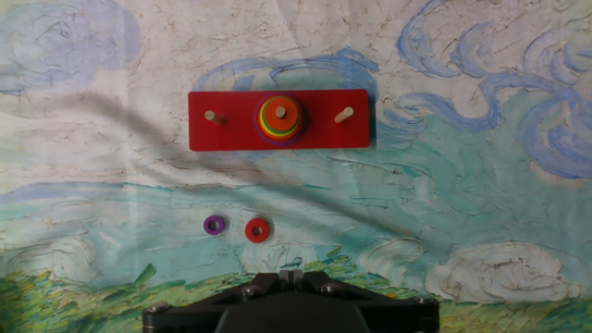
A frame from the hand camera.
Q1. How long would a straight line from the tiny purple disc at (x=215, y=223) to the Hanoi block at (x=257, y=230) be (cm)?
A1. 4.3 centimetres

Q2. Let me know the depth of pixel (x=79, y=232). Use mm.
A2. 413 millimetres

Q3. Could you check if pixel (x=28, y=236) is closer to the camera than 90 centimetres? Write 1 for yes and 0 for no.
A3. 1

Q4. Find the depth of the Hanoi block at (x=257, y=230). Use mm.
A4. 422 millimetres

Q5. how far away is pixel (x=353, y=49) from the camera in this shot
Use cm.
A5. 43.2 centimetres

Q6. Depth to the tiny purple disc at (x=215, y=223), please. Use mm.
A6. 420 millimetres

